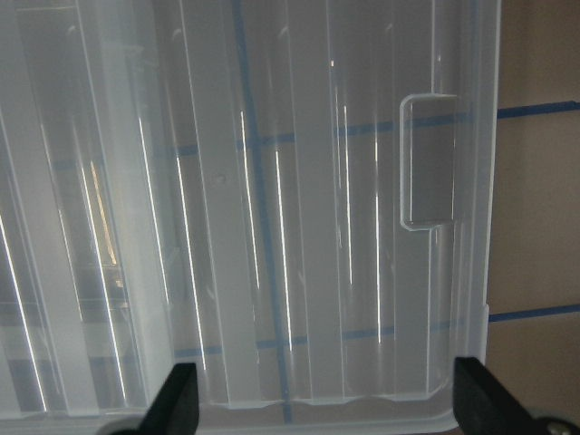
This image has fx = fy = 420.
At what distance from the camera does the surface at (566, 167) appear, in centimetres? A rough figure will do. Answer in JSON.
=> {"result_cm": 46}
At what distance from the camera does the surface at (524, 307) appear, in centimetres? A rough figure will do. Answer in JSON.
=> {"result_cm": 50}
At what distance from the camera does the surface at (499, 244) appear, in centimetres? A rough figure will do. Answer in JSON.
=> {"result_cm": 48}
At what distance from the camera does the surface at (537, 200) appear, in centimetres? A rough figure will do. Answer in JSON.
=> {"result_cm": 47}
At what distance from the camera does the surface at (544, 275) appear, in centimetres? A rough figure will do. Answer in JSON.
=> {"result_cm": 49}
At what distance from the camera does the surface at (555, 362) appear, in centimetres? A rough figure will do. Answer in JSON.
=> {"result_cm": 52}
